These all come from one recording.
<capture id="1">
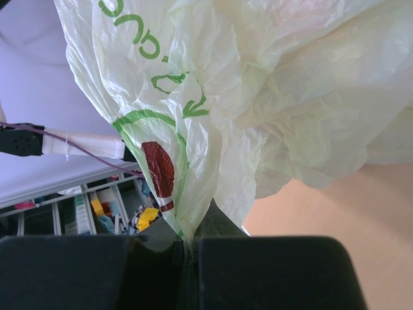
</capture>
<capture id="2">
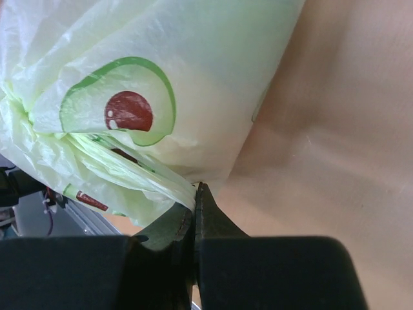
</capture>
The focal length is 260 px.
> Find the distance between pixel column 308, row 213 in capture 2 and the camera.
221 mm
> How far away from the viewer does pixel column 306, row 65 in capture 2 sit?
186 mm
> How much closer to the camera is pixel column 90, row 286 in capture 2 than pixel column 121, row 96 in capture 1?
61 mm
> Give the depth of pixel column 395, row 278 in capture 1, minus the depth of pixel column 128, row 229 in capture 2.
-165 mm
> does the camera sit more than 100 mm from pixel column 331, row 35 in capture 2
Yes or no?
yes
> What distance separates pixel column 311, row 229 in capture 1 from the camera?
335 mm
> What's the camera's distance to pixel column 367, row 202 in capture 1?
250 mm
